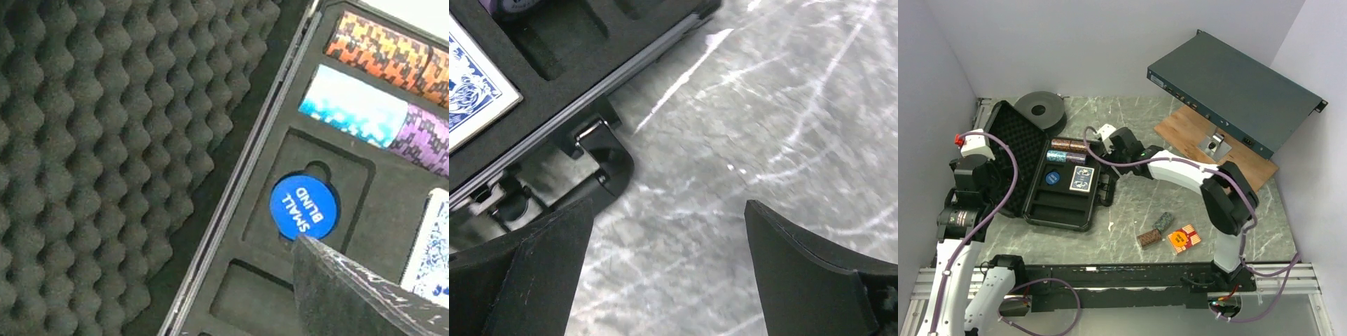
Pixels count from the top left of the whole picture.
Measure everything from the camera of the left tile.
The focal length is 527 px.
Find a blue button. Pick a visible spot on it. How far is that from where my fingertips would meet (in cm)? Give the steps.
Where the fingertips would meet: pixel (141, 246), depth ≈ 14.9 cm
Blue button: pixel (303, 208), depth ≈ 37.3 cm
Forward = object depth - fingertip depth = 37.3 - 14.9 = 22.4 cm
Right of the fingertips ≈ 10.6 cm
Down from the fingertips ≈ 0.0 cm
Straight-line distance = √(forward² + right² + down²) = √(22.4² + 10.6² + 0.0²) = 24.8 cm
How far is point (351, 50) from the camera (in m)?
0.378
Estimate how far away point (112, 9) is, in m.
0.271
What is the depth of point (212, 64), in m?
0.348
